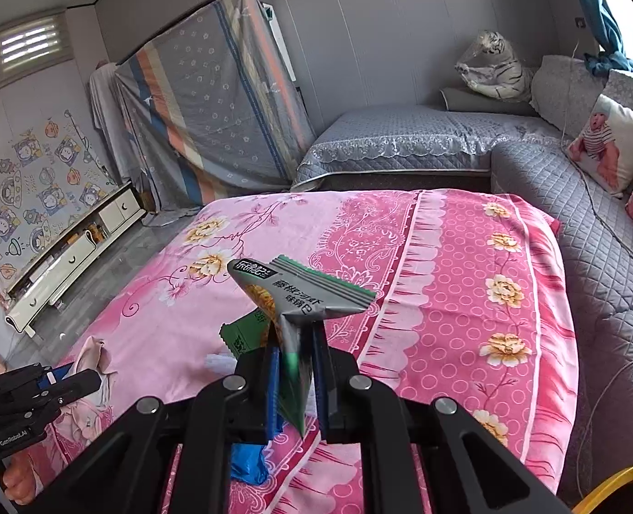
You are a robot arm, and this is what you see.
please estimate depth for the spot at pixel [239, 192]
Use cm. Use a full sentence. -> Relative to the camera, the spot at pixel [239, 192] sits at a depth of 220.7 cm.
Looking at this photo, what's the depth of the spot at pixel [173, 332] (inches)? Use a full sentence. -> The z-distance from the camera to the spot at pixel [173, 332] is 14.0 in.
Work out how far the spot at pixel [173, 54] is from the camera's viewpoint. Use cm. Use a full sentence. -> The camera is separated from the spot at pixel [173, 54] by 153.4 cm.
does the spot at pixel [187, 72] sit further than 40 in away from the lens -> Yes
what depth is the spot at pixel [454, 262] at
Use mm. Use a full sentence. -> Looking through the camera, the spot at pixel [454, 262] is about 326 mm away.
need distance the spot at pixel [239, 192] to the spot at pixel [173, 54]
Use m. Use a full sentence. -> distance from the spot at pixel [239, 192] to the spot at pixel [173, 54] is roughly 1.313 m
